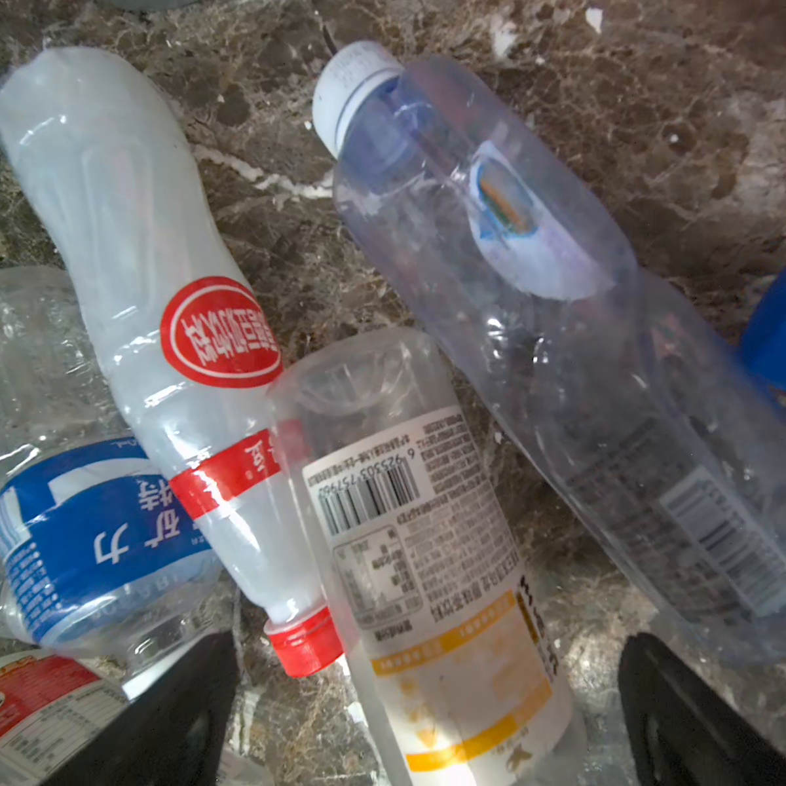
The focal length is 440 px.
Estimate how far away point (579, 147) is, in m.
0.150
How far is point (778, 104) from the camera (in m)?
0.133
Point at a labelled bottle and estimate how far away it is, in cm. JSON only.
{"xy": [693, 479], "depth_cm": 9.1}
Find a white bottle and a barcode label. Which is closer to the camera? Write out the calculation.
White bottle: at (82, 121), depth ≈ 13.5 cm
Barcode label: at (737, 547), depth ≈ 9.0 cm
Compare the depths: 9.0 < 13.5
Closer: barcode label
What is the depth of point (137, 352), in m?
0.135
